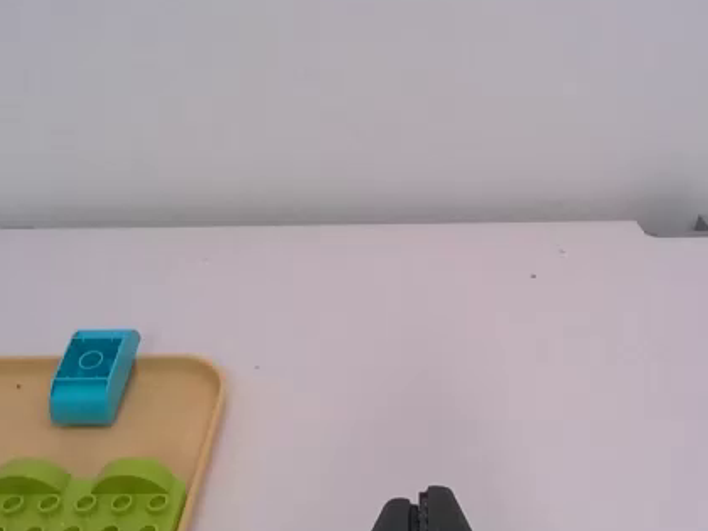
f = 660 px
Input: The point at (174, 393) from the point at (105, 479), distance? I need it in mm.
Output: 89
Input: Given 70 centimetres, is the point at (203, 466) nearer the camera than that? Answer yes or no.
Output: yes
